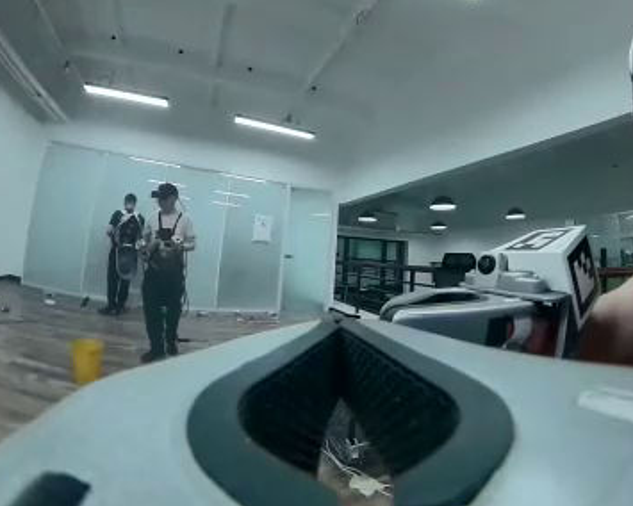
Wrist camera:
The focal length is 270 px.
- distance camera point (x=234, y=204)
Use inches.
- About 173 inches.
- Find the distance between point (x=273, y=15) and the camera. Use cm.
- About 225 centimeters.
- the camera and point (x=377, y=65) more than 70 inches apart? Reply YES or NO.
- YES.
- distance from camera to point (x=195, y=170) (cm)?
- About 415 centimeters.
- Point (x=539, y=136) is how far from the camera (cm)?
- About 181 centimeters.
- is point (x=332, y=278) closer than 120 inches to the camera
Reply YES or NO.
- NO.
